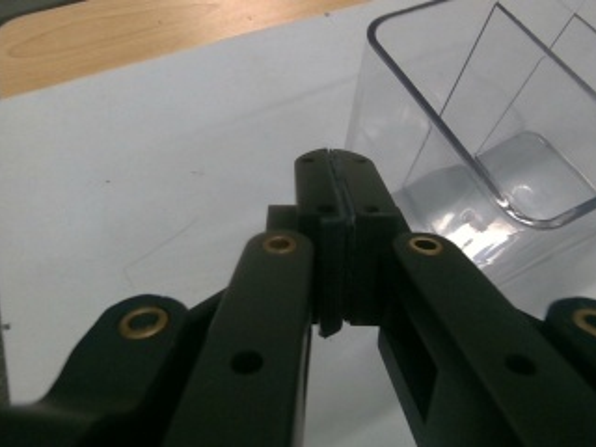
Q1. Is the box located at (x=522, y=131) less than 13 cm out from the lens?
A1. No

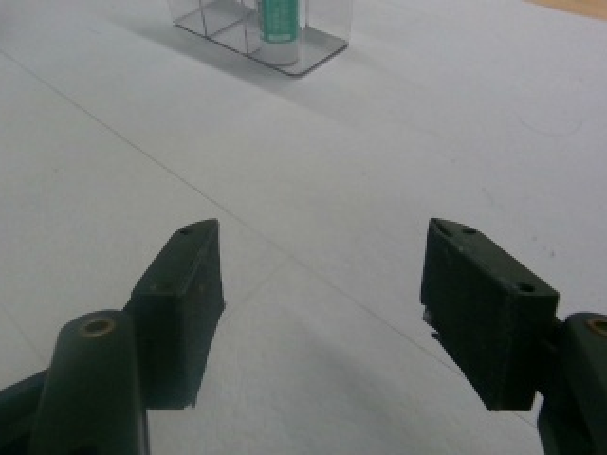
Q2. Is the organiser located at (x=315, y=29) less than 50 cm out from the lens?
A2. Yes

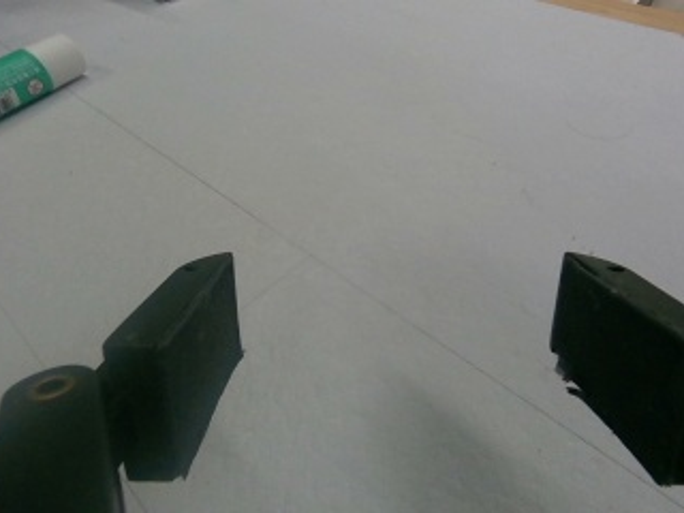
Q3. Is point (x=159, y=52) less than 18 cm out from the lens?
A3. No

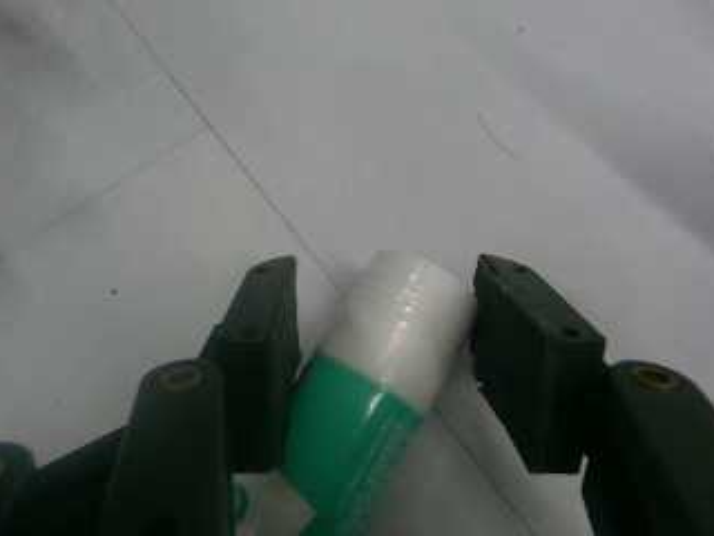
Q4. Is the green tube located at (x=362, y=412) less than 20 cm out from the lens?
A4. Yes

